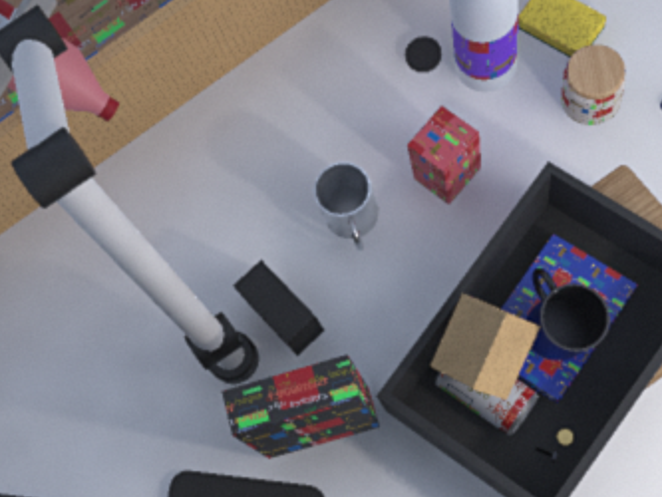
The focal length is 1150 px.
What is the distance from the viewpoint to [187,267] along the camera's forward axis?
5.470ft

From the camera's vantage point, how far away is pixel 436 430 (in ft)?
4.676

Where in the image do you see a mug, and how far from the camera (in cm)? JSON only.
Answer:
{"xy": [567, 319], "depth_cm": 152.1}

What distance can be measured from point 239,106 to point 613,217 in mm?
581

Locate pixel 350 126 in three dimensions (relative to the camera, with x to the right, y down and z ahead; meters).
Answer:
(0.029, -0.180, 1.696)

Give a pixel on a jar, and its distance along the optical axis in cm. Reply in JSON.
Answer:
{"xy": [593, 84], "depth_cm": 155.6}

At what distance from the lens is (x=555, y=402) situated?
1.530 m

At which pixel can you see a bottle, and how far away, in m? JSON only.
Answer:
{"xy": [484, 16], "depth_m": 1.469}

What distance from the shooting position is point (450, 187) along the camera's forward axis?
1.584 metres

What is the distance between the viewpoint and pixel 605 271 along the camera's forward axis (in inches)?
60.76

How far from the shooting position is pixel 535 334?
142.4cm

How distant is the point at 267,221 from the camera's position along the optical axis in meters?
1.670

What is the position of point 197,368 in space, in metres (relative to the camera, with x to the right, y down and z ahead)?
(-0.189, 0.171, 1.619)

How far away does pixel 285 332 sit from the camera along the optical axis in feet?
5.012
